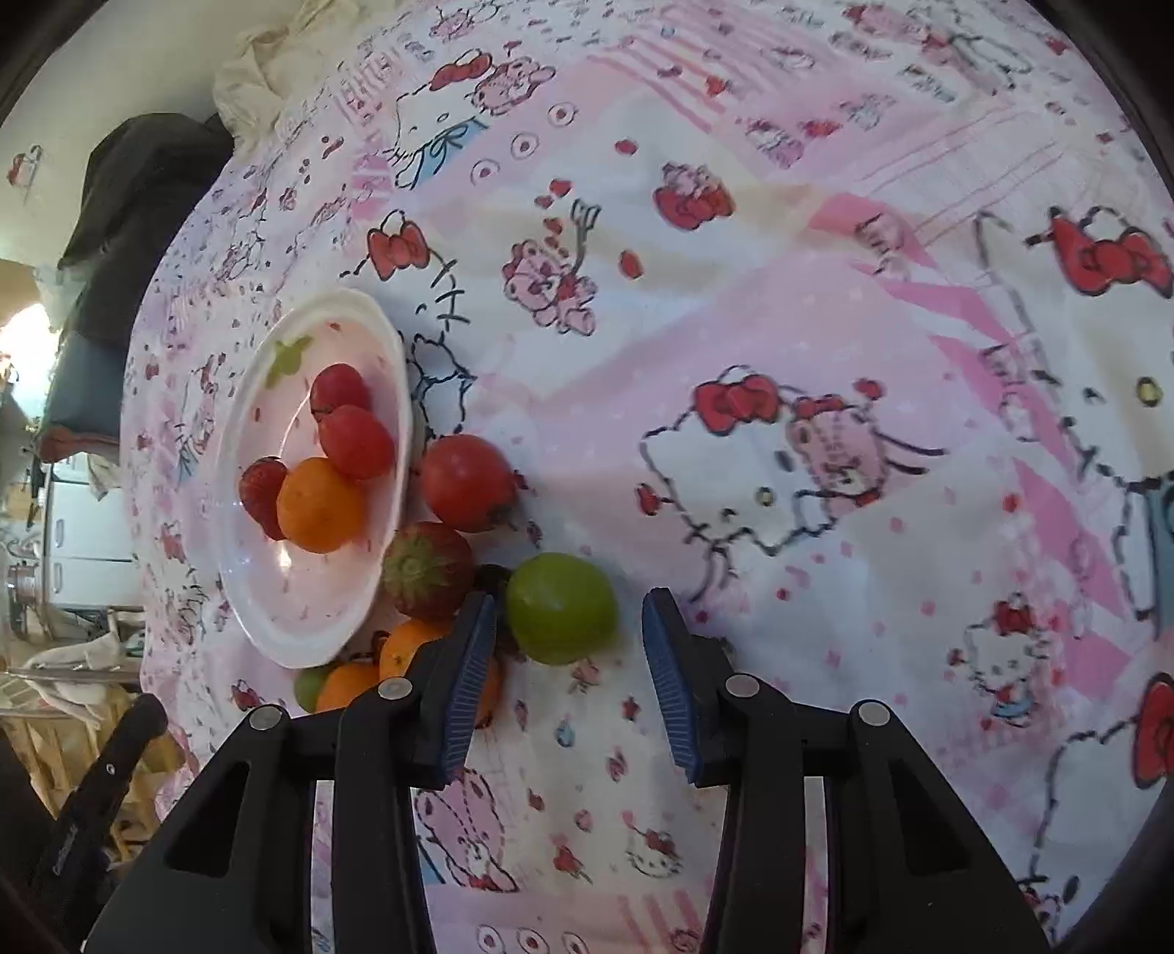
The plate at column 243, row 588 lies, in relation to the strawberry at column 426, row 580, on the left side of it in the image.
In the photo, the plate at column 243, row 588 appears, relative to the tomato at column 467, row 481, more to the left.
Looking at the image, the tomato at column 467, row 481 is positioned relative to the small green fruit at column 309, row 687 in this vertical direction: up.
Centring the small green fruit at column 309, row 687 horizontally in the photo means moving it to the right.
